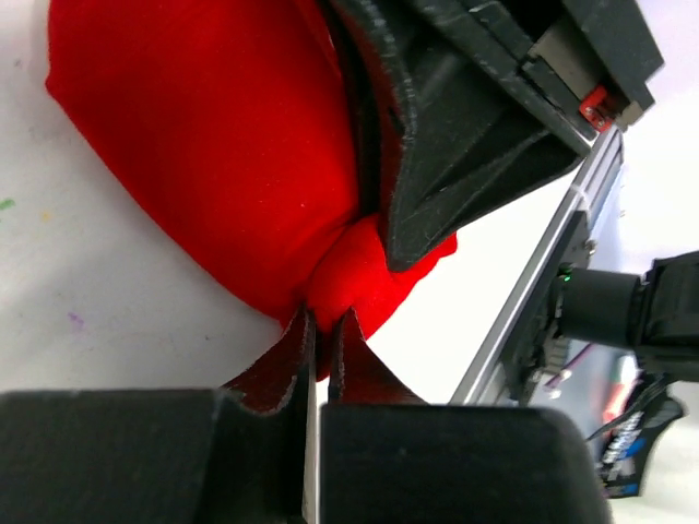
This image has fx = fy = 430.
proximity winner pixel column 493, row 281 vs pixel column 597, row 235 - pixel column 493, row 281
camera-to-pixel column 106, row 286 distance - 0.111 m
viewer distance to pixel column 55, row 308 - 0.103 m
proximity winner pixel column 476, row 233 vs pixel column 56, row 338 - pixel column 56, row 338
